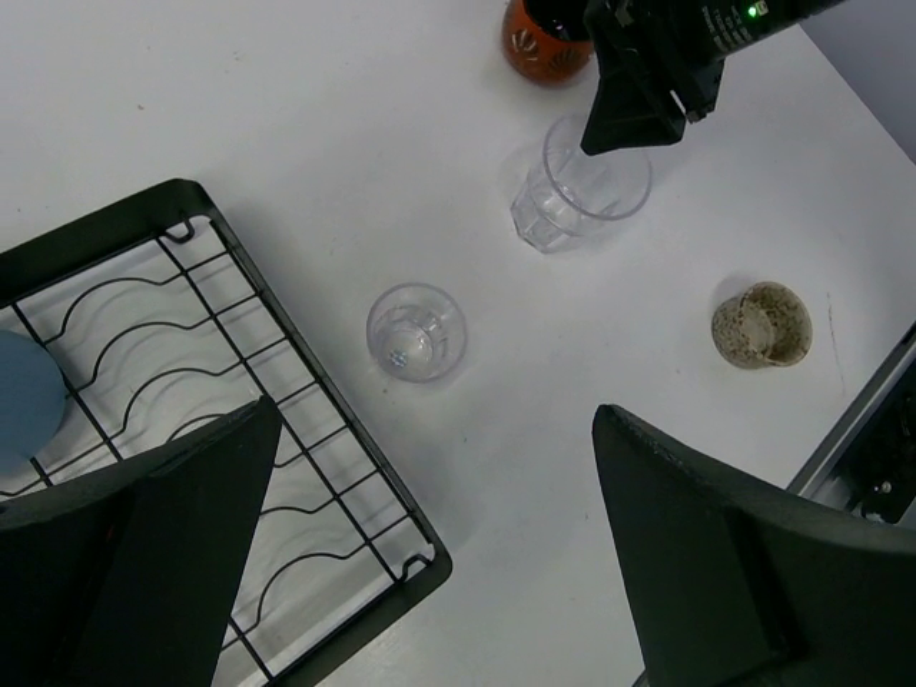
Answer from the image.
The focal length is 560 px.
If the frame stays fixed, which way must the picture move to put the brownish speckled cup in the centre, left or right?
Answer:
left
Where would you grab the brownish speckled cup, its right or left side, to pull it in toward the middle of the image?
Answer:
left
